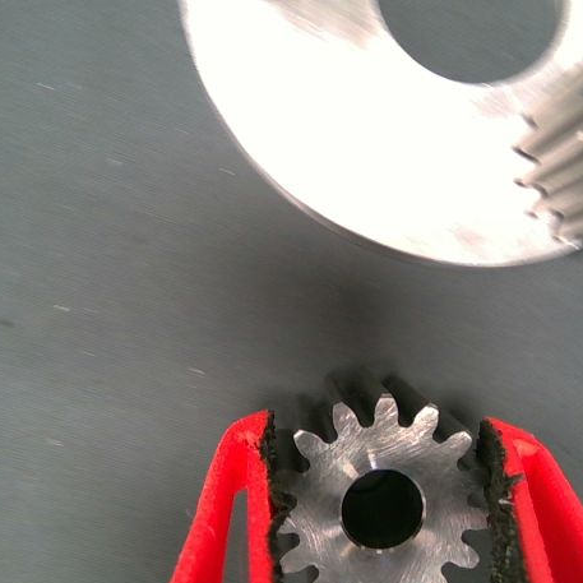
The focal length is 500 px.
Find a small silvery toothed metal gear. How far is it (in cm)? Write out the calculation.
Location: (383, 513)
Endpoints: (285, 485), (478, 508)
Apparent size = sqrt((478 - 285)**2 + (508 - 485)**2) = 194 px
Actual size ~ 3.5 cm
Distance = focal length * actual size / apparent size = 500 * 3.5 / 194 = 9.0 cm
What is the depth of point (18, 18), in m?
0.11
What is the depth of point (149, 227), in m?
0.11
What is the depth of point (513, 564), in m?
0.07
